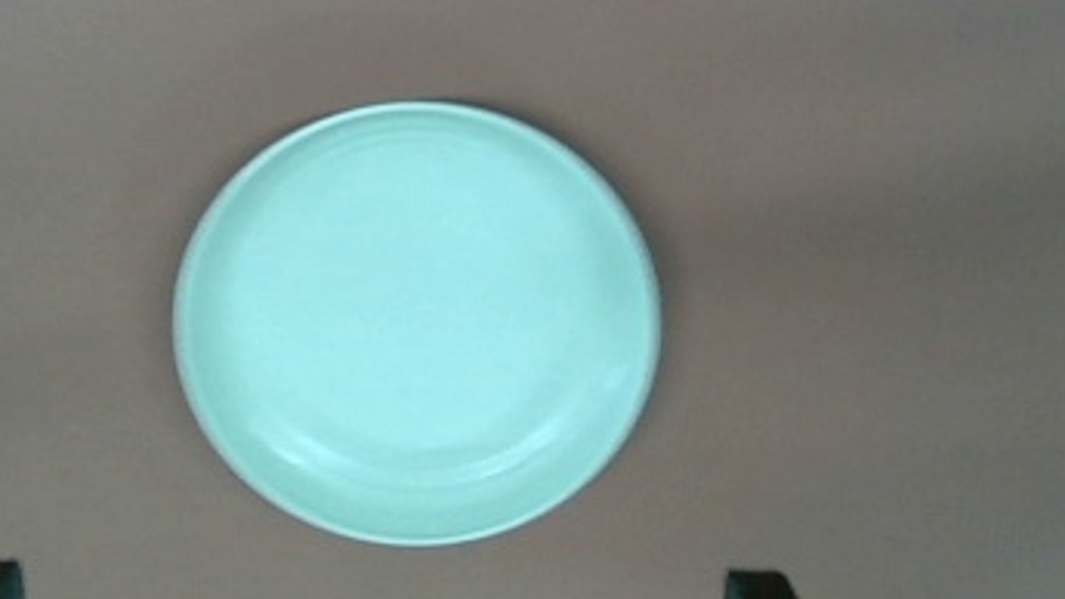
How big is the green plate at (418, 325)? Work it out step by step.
Physical size ≈ 20.0 cm
Opposite edges: (176, 347), (655, 299)
Size in the image = √((655 − 176)² + (347 − 299)²) = 481 px
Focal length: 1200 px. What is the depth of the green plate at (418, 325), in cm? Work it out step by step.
Distance from the camera = focal length × physical size ÷ size in the image = 1200 × 20.0 ÷ 481 = 49.9 cm
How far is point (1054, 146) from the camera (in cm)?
49.6
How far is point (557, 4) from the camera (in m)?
0.483
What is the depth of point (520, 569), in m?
0.553
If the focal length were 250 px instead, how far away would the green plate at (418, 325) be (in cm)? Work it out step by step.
Distance from the camera = focal length × physical size ÷ size in the image = 250 × 20.0 ÷ 481 = 10.4 cm
